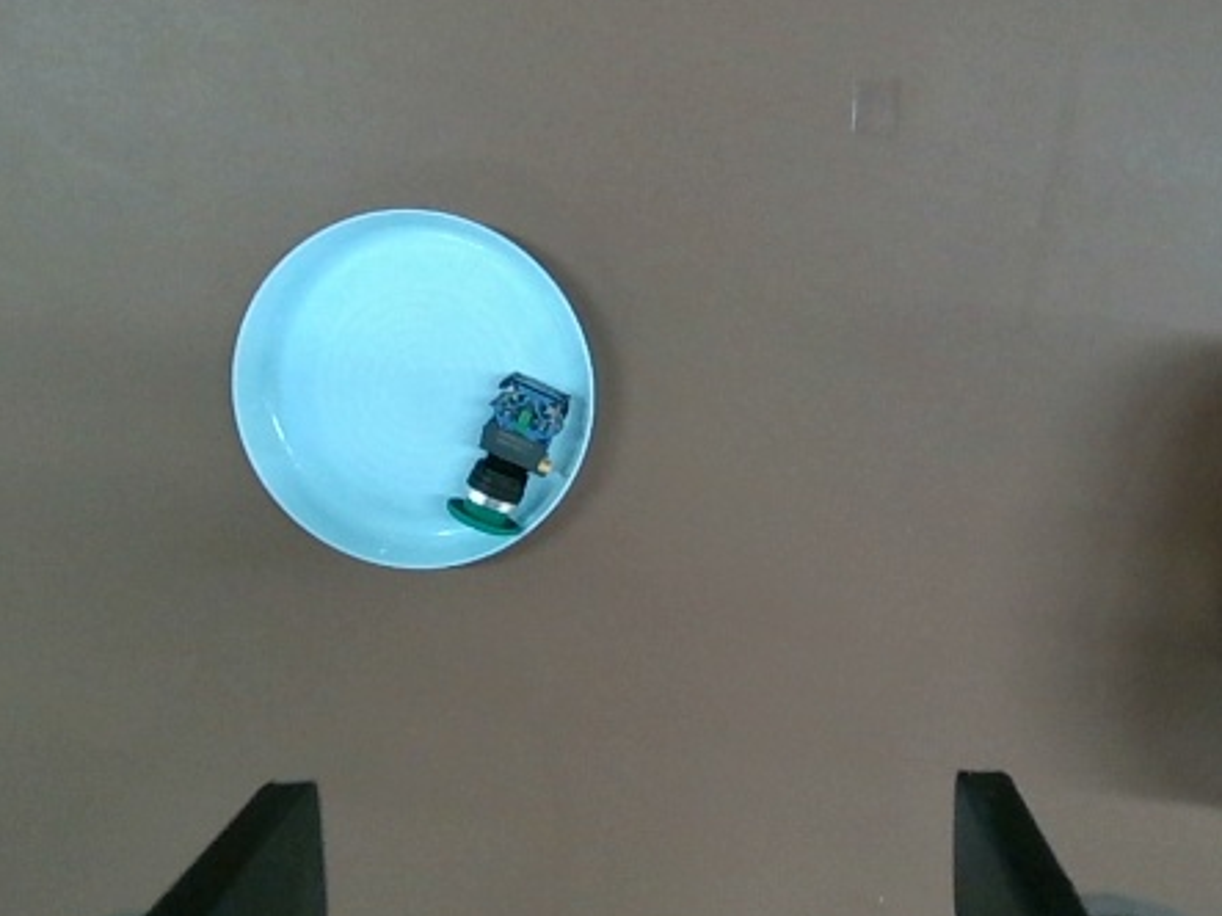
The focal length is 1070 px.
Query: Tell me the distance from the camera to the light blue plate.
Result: That's 21.7 in.
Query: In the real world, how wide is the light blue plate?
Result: Somewhere near 7.2 in.
